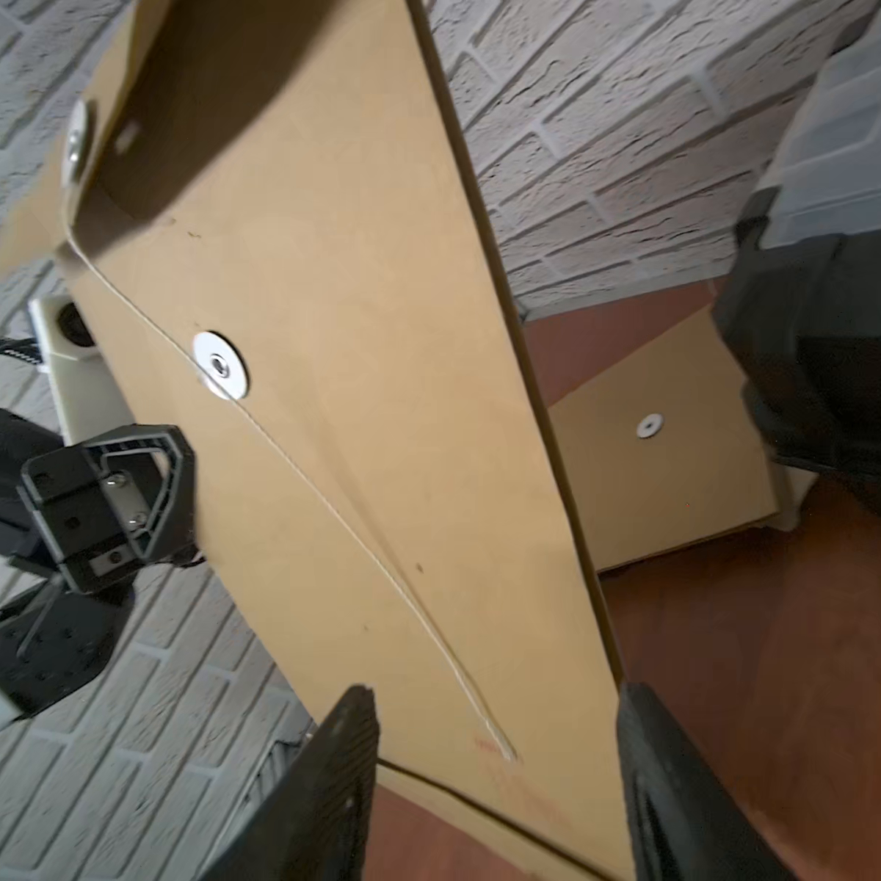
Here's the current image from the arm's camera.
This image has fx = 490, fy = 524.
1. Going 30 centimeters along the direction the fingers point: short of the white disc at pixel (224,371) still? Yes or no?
no
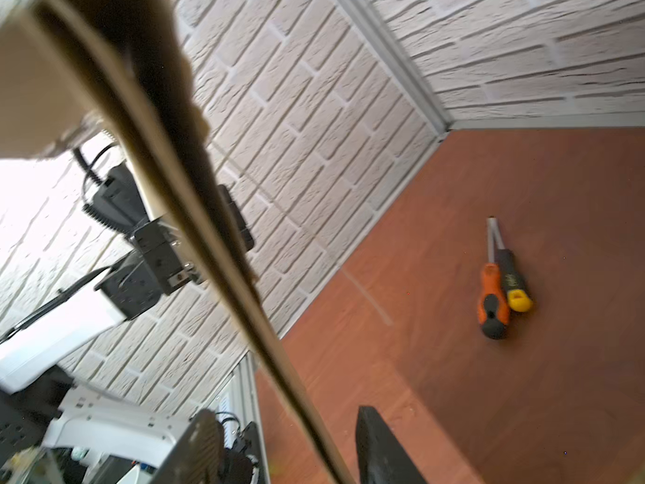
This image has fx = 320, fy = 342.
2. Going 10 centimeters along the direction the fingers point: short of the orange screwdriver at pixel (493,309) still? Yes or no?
yes
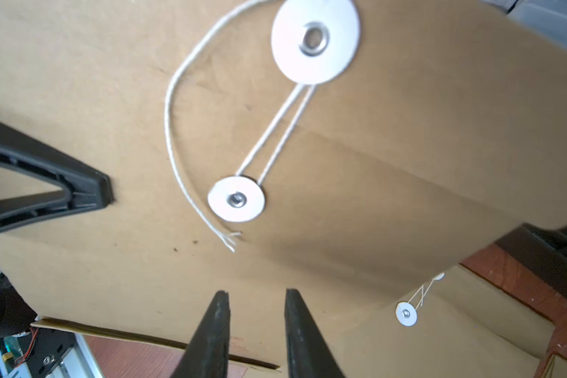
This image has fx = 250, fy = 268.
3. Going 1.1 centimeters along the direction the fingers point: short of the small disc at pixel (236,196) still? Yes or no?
yes
